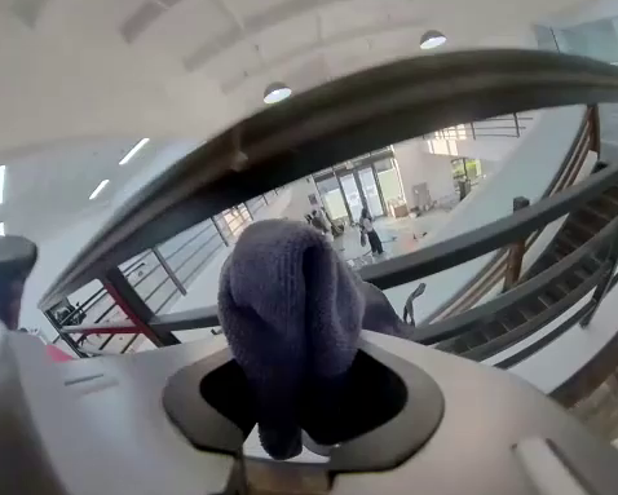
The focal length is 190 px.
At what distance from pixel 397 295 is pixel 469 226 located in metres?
1.12

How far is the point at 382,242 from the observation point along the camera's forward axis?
652.9 centimetres

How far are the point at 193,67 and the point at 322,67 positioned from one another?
3514mm

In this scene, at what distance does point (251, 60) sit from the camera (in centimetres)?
310.5

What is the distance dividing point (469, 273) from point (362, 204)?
244.18 inches

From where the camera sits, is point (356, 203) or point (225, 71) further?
point (356, 203)

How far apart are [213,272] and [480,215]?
11.302ft

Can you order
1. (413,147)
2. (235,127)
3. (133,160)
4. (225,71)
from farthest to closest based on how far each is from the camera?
(413,147) > (133,160) > (225,71) > (235,127)

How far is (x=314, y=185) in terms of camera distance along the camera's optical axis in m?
7.55

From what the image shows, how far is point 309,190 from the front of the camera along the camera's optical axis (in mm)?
7634

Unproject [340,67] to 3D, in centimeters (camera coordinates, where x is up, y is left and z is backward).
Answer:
(525.9, -94.0, -441.6)

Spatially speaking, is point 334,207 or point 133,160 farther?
point 334,207

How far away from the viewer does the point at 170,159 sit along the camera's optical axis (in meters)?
4.46

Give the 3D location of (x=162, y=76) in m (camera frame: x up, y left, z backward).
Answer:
(2.700, 2.371, -2.025)

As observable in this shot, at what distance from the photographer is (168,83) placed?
2186mm

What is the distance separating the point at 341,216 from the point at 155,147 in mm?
7040

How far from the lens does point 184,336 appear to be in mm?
1753

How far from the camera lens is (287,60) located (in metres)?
3.46

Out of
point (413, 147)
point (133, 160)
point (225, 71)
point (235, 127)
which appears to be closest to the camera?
point (235, 127)

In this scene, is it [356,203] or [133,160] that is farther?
[356,203]

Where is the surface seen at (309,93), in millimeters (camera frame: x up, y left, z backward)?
(159, -1, -169)

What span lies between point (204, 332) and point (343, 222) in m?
7.02

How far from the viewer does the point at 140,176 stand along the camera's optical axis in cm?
464.7
